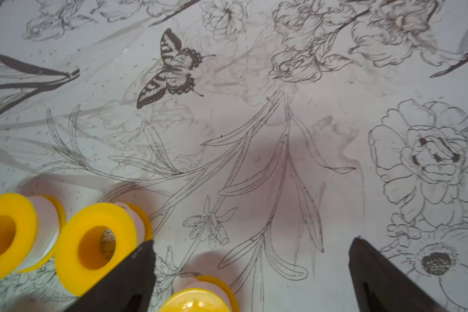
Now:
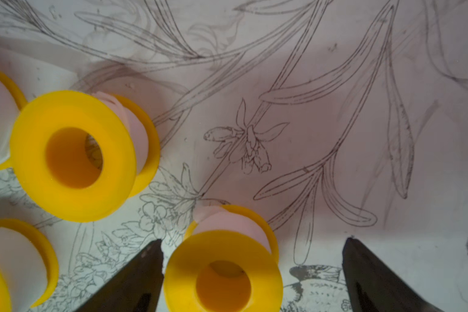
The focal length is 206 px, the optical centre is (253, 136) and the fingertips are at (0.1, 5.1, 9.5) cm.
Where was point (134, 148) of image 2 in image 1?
[136, 235]
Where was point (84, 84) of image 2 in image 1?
[106, 198]
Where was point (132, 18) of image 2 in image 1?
[142, 156]
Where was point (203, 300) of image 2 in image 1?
out of view
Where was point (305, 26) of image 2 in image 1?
[241, 149]
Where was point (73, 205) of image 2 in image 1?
[89, 282]
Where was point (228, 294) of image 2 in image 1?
out of view
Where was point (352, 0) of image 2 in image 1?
[264, 133]
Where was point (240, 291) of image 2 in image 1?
out of view
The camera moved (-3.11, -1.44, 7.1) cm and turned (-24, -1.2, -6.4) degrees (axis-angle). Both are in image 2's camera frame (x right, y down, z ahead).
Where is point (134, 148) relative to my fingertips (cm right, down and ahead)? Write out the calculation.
Same point in image 1: (136, 235)
Lens distortion: small, but non-square pixels can throw off triangulation
Estimated depth ≈ 9.4 cm
Right of the camera = (x - centre x) · depth / focal length = (134 - 253) · 9.4 / 206 = -5.4 cm
Down from the camera = (y - centre y) · depth / focal length = (148 - 136) · 9.4 / 206 = 0.5 cm
From the fingertips = (right, down, depth) - fingertips = (-5.4, 0.5, 9.4) - (0.1, 5.1, 9.5) = (-5.5, -4.6, -0.1) cm
Is that point where the fingertips would close? no
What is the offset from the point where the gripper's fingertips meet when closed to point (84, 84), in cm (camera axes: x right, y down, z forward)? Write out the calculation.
Same point in image 1: (106, 198)
Lens distortion: small
With the camera's turn undone = (106, 198) rotated by (24, 1.2, 6.4) degrees = (114, 94)
Shift in x = 114 - 84 = 30 px
Pixels from centre = 114 - 253 = -139 px
Depth = (focal length · move right - pixels from centre · move ahead) / shift = (206 · (-3.11) - (-139) · 7.1) / 30 = (-640.66 - (-986.9)) / 30 = 346.24 / 30 = 11.5 cm
Right of the camera ≈ -9.4 cm
Down from the camera ≈ -2.7 cm
From the fingertips = (right, down, depth) - fingertips = (-9.4, -2.7, 11.5) - (0.1, 5.1, 9.5) = (-9.5, -7.8, 2.0) cm
Is that point where the fingertips would close? no
